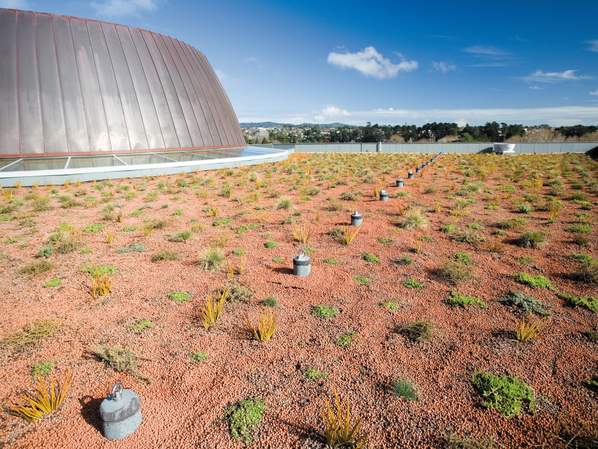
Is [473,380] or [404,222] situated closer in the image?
[473,380]

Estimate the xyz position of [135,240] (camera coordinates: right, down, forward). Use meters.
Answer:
(-4.02, 0.40, 7.81)

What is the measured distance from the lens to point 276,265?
20.8 ft

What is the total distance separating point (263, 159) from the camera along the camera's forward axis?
23156 mm

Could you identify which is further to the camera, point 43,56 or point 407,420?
point 43,56

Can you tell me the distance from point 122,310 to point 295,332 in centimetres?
272

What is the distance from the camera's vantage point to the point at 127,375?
11.8 feet

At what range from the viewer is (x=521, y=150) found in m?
34.7

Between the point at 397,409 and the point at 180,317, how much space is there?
3.21m

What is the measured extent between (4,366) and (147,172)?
572 inches

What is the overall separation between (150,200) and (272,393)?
34.1 ft

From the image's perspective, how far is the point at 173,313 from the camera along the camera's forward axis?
15.6ft

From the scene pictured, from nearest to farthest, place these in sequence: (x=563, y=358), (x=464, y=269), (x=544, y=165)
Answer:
(x=563, y=358) < (x=464, y=269) < (x=544, y=165)

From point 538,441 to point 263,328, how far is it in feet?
9.69

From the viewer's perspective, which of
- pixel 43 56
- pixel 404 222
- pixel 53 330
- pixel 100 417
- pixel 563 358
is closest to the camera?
pixel 100 417

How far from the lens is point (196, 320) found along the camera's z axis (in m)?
4.59

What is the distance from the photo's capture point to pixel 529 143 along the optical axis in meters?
34.2

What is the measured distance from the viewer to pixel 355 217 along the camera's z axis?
27.7 feet

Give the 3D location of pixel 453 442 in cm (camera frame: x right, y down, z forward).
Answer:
(133, 187, 265)

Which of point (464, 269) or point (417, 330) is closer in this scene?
point (417, 330)

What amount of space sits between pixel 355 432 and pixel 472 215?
8699mm

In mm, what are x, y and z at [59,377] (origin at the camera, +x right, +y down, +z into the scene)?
(-2652, 1694, 3526)

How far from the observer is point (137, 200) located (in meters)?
12.1
